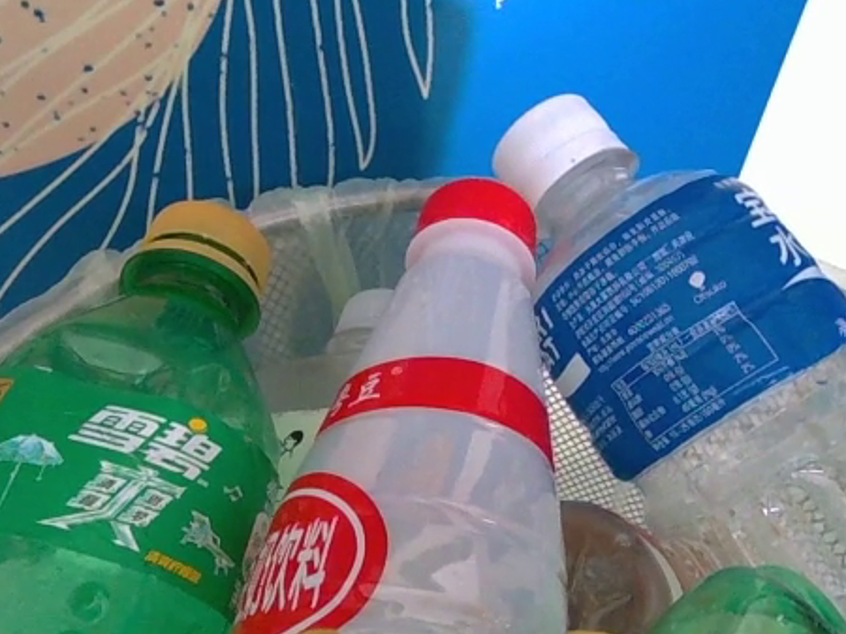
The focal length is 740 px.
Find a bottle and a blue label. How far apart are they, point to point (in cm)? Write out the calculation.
Bottle: pixel (412, 542), depth ≈ 10.5 cm
Blue label: pixel (696, 307), depth ≈ 14.8 cm
Gap in the image plane ≈ 6.7 cm
Depth gap = 14.8 - 10.5 = 4.3 cm
Distance = sqrt(gap in the image plane^2 + depth gap^2) = sqrt(6.7^2 + 4.3^2) = 8.0 cm
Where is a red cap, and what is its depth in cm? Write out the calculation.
Position in the image: (470, 198)
Edge pixels: (427, 201), (534, 220)
Apparent span = sqrt((534 - 427)^2 + (220 - 201)^2) = 109 px
Actual span ≈ 2.7 cm
Distance = focal length * actual span / apparent span = 740 * 2.7 / 109 = 18.3 cm
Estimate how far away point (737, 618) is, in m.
0.111
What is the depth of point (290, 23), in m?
0.227
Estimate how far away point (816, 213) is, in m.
0.392
